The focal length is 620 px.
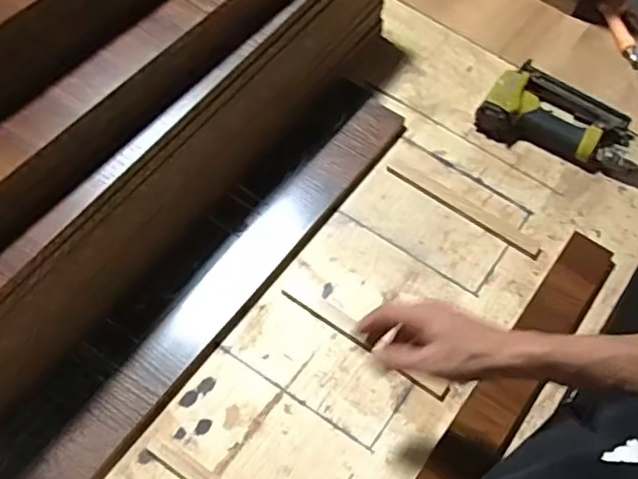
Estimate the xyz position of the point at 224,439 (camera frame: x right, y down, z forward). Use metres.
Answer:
(-0.104, 0.222, 0.682)

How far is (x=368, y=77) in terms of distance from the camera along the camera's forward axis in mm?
947

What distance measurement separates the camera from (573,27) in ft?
3.42

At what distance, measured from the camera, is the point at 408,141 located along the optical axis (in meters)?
0.89

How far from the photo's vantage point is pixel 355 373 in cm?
71.9

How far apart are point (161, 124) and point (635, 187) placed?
2.105 ft

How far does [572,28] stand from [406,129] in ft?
1.26

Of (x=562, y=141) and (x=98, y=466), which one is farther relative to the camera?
(x=562, y=141)

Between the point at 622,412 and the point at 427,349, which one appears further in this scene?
the point at 427,349

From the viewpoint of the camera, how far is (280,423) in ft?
2.27

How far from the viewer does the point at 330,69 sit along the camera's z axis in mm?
888

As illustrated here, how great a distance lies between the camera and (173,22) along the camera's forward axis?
2.313 ft

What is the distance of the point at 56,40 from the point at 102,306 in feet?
0.91

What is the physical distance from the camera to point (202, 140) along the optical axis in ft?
2.46

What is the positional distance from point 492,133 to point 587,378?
1.628 feet

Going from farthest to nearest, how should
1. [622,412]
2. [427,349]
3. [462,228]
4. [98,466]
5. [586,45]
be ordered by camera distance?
[586,45] → [462,228] → [98,466] → [427,349] → [622,412]

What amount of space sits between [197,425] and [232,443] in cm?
4.6

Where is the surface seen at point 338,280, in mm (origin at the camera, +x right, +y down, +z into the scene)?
(25, 53, 781)

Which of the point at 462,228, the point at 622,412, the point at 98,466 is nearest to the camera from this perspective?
the point at 622,412

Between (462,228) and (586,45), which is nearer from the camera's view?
(462,228)

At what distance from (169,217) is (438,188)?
0.35 metres

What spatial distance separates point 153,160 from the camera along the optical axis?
70.1 centimetres

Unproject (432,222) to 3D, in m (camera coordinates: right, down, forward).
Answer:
(0.155, -0.023, 0.830)
